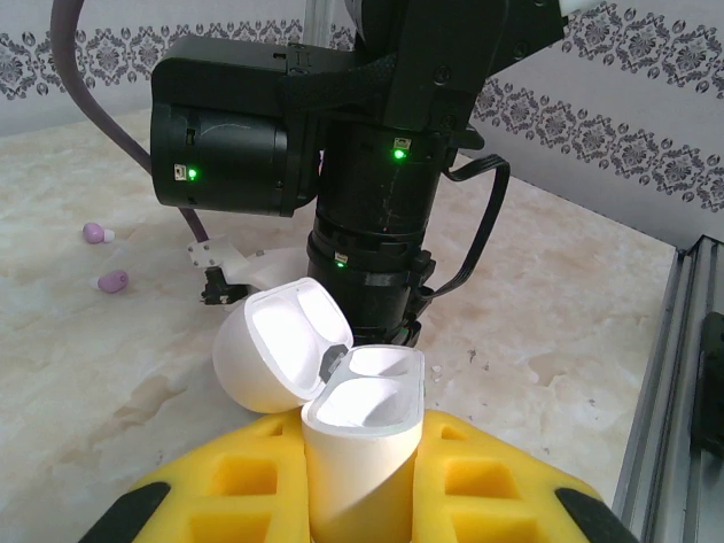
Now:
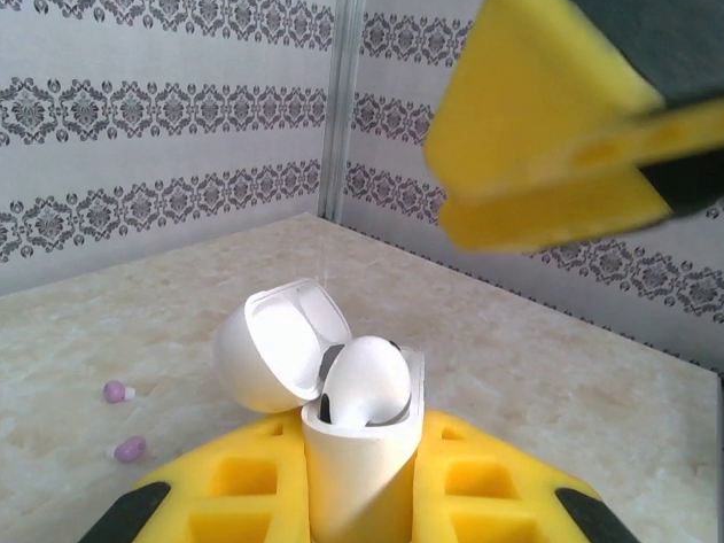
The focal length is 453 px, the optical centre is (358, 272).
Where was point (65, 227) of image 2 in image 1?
[26, 73]
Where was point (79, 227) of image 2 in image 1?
[41, 74]
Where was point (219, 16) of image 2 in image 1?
out of view
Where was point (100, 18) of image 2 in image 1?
out of view
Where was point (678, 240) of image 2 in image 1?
[663, 116]
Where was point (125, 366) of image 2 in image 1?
[103, 213]
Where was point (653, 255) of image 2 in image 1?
[636, 132]
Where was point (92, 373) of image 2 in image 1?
[70, 217]
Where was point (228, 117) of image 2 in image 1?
out of view
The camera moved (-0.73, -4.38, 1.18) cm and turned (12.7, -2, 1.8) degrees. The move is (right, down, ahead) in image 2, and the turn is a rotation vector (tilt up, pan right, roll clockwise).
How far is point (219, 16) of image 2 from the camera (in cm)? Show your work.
In image 1: out of view, so can't triangulate
Depth by eye ~ 63.4 cm
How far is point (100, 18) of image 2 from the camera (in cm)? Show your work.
In image 1: out of view, so can't triangulate
Depth by eye ~ 52.0 cm
